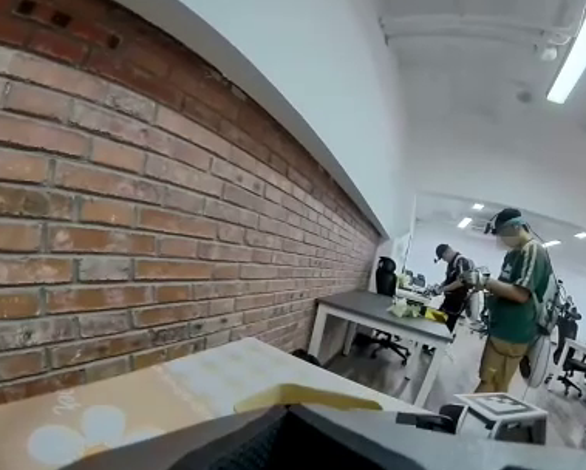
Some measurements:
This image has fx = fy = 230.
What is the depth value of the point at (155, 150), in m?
Its depth is about 0.496 meters.

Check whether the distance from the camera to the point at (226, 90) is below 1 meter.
Yep.

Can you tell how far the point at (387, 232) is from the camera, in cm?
The point at (387, 232) sits about 264.2 centimeters away.

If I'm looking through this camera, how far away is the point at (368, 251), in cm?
Maybe 257.3 centimeters.

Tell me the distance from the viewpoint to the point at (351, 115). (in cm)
Looks like 113.9 centimeters.

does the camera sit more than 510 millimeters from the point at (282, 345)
Yep.

